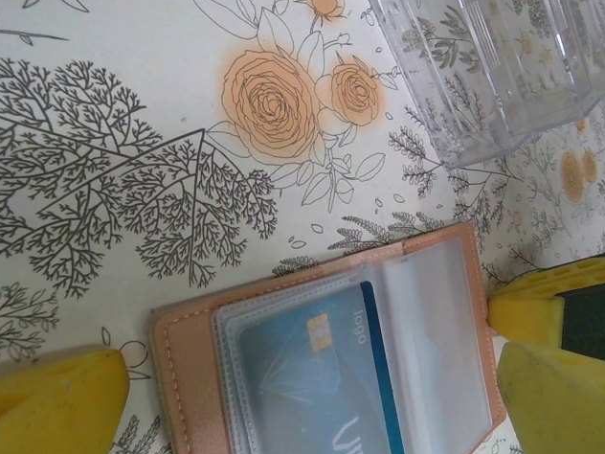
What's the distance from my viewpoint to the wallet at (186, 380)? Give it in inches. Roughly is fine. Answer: 4 in
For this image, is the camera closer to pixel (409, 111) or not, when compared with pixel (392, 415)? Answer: No
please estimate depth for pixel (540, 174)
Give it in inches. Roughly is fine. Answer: 10 in
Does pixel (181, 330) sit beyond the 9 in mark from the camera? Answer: No
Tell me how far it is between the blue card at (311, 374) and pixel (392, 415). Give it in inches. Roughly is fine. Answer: 2 in
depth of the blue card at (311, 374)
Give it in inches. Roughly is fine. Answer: 5 in
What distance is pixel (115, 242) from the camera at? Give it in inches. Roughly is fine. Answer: 4 in
